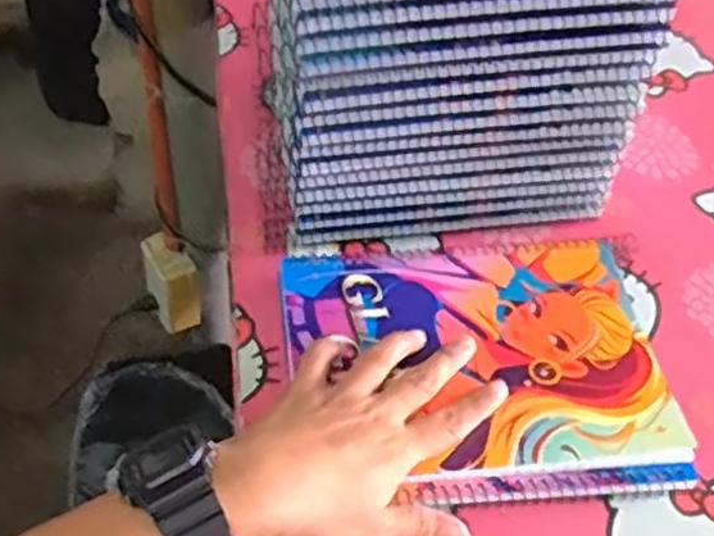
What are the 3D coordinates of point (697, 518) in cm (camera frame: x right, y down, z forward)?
(17.1, 12.7, 42.1)

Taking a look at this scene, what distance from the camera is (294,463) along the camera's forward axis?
35.2 cm

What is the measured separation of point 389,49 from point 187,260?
0.681 metres

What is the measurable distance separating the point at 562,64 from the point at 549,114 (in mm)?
30

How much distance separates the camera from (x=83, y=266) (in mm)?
1790

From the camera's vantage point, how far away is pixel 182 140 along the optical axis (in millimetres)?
932

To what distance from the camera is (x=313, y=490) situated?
0.346 meters

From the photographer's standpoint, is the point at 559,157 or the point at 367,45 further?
the point at 559,157

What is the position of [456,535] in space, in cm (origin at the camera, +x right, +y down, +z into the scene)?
(4.7, 12.9, 39.3)

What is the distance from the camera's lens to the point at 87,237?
176.4 centimetres

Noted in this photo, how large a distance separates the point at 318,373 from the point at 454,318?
0.330ft

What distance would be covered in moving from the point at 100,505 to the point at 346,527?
10.7 cm

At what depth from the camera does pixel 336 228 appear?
0.521 metres

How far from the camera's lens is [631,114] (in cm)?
50.0

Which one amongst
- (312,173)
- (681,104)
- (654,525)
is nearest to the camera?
(654,525)

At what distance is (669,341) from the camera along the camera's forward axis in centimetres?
49.6

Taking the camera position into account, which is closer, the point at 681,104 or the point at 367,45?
the point at 367,45

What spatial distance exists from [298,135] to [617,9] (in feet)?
0.578

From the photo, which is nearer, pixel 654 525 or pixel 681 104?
pixel 654 525

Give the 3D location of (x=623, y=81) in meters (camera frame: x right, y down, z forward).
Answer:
(0.146, -0.101, 0.483)

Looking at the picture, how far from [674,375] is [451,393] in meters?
0.133

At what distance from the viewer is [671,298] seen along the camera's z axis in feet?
1.702

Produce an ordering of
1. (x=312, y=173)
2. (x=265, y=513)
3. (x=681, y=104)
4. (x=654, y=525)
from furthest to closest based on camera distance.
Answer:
(x=681, y=104) > (x=312, y=173) > (x=654, y=525) > (x=265, y=513)
